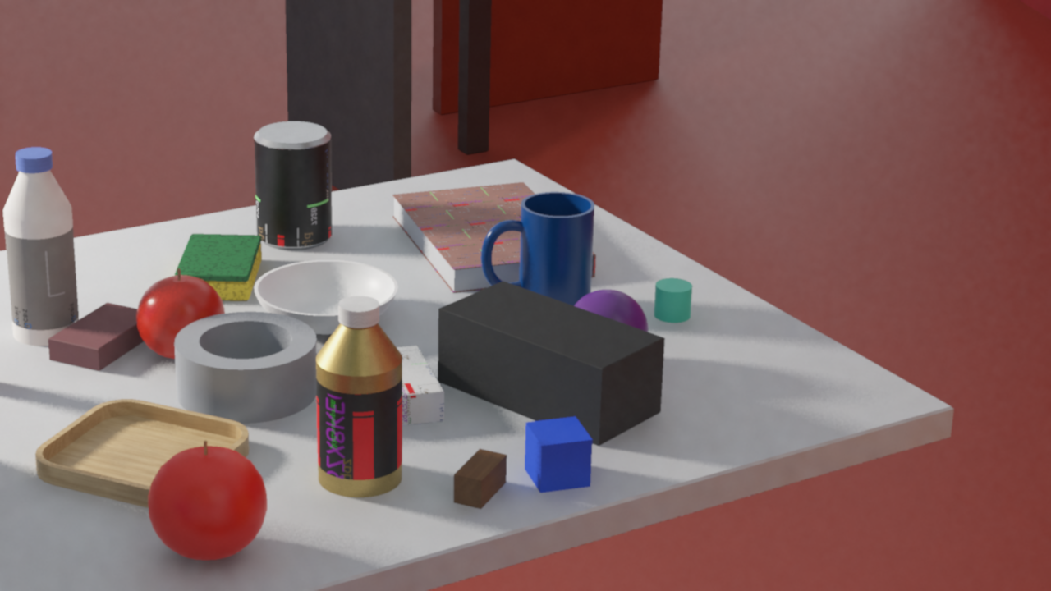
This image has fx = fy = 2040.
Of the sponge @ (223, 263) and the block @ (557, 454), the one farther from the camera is the sponge.
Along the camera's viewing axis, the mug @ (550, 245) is 1.81 m out.
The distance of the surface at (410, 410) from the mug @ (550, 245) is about 0.25 m.
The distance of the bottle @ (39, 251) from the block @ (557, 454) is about 0.50 m.
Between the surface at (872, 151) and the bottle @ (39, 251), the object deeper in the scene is the surface at (872, 151).
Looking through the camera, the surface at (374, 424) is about 1.51 m away.
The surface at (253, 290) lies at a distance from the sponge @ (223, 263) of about 0.04 m.
